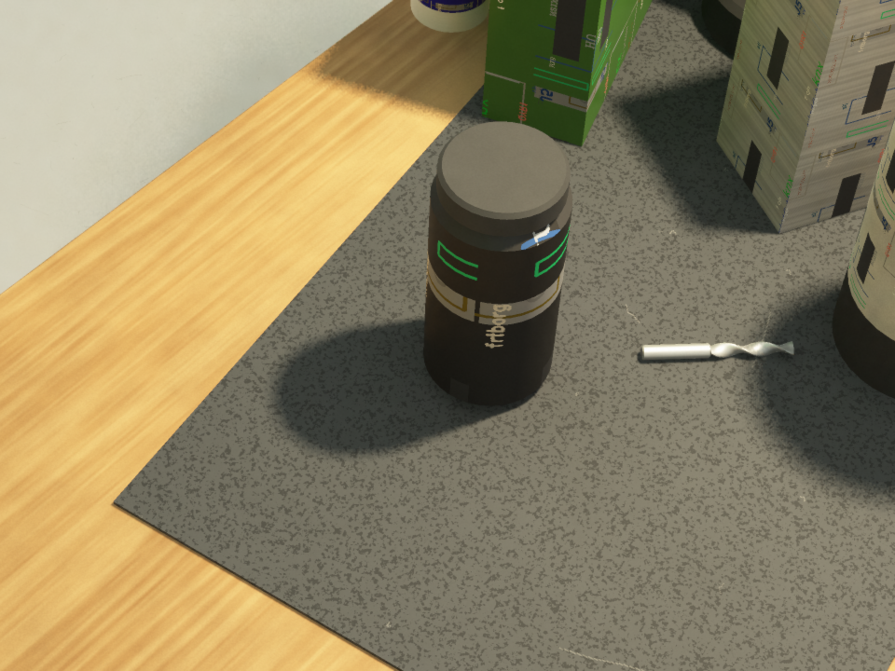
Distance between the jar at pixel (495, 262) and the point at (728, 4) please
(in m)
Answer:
0.305 m
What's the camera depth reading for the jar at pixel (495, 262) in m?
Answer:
0.831 m
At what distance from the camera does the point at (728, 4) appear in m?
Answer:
1.058 m
